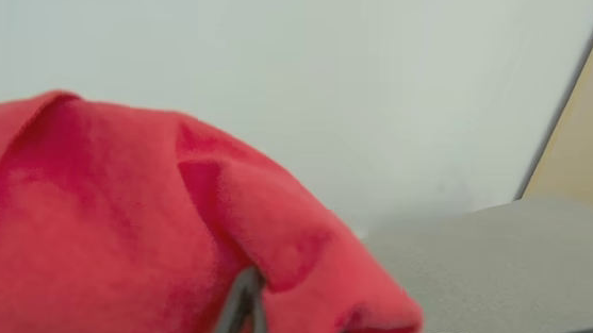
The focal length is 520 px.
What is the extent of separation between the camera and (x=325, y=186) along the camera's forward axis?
1025 millimetres

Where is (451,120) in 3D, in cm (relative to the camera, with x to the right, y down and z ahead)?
(35.6, -10.2, 124.4)

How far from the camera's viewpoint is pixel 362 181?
1.104 metres

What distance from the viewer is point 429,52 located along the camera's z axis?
1.087 meters

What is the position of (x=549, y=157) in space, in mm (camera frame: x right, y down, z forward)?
(717, -21, 1528)

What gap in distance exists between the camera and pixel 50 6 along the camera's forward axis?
1.918 feet

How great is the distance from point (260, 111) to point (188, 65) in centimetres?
15.6

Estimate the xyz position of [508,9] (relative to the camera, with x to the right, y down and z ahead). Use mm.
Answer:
(464, -342, 1222)

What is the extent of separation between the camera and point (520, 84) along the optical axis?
1405mm

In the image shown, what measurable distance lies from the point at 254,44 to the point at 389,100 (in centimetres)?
36.5

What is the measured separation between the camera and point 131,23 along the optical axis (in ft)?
2.147

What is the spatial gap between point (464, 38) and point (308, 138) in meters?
0.444

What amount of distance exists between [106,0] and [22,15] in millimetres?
98

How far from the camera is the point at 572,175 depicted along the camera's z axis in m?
1.477

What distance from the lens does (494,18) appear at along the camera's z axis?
3.917 ft

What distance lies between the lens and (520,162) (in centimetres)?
161.3
